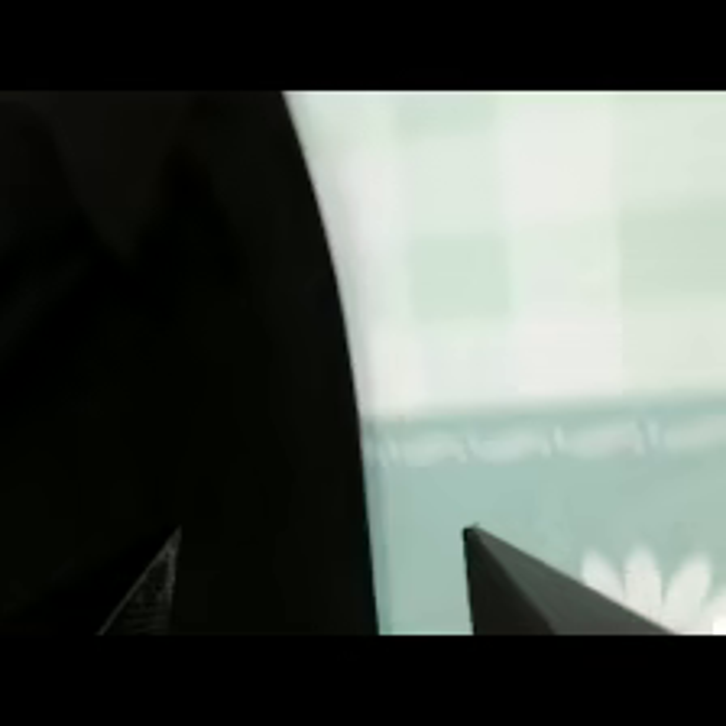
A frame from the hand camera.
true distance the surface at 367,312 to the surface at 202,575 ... 14.1 centimetres
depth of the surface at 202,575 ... 33.9 centimetres
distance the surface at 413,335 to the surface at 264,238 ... 7.8 centimetres
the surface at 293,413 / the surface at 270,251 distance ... 7.2 centimetres
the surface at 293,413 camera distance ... 33.1 centimetres
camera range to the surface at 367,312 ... 33.3 centimetres
